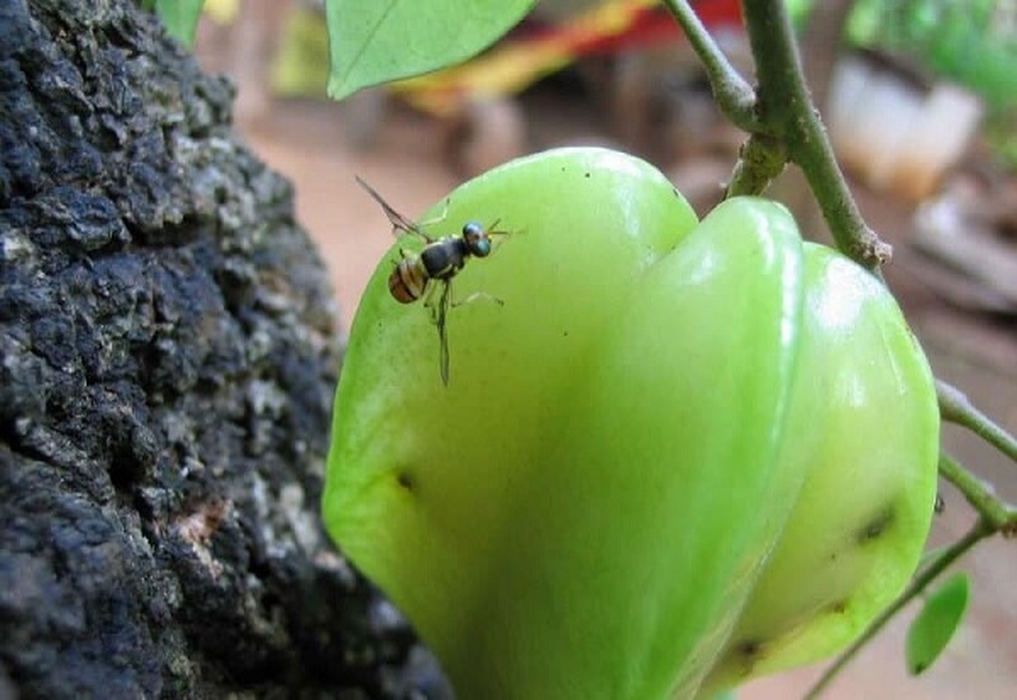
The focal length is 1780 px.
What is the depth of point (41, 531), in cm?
10.6
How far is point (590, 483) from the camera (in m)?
0.115
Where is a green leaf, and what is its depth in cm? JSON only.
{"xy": [936, 622], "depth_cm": 14.2}
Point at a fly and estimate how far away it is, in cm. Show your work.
Position in the image: (434, 268)
Opposite edges: (360, 178), (448, 383)
Size in the image = √((448 − 360)² + (383 − 178)²) = 223 px
Actual size ≈ 1.6 cm
Depth = focal length × actual size ÷ size in the image = 1780 × 1.6 ÷ 223 = 12.8 cm
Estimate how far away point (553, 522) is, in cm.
11.9
